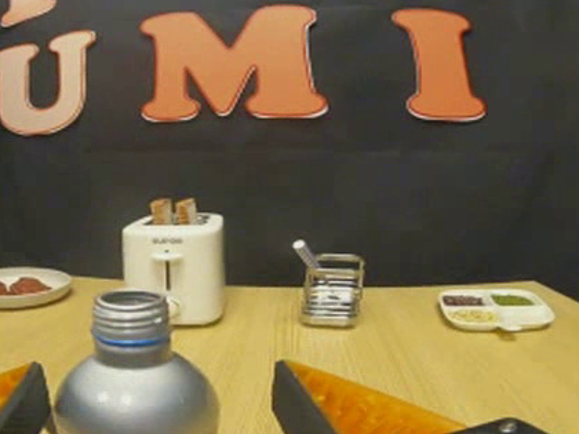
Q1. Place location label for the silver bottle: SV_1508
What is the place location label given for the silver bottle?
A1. SV_1508

Q2. What is the distance between the camera and the bottle at (137, 418) in cm? Answer in JSON.
A2. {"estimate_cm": 13.8}

Q3. Which one is more distant from the lens: the surface at (425, 317) or the surface at (133, 397)? Answer in JSON.
A3. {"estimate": "surface at (425, 317)"}

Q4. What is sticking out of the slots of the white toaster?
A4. Two slices of bread

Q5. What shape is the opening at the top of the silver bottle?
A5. The opening at the top of the bottle is round.

Q6. Say the depth of the small metal rack at (331, 291). Report lengths in cm. Answer in JSON.
A6. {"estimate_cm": 56.6}

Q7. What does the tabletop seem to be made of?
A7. It seems to be made of light-coloured wood.

